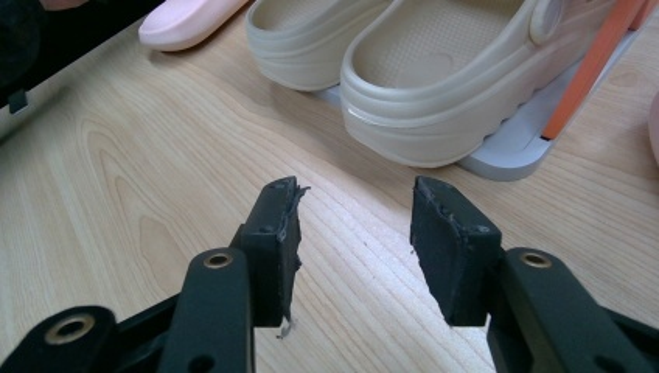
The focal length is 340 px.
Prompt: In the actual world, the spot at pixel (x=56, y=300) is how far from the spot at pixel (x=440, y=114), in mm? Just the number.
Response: 271

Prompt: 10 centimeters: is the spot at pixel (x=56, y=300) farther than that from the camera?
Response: Yes.

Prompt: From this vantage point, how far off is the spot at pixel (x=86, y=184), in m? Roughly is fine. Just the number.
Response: 0.29

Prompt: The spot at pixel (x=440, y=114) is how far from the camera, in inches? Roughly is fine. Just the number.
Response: 6

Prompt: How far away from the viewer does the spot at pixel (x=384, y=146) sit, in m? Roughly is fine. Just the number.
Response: 0.18

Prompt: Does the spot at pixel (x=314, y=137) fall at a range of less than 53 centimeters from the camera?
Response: Yes.

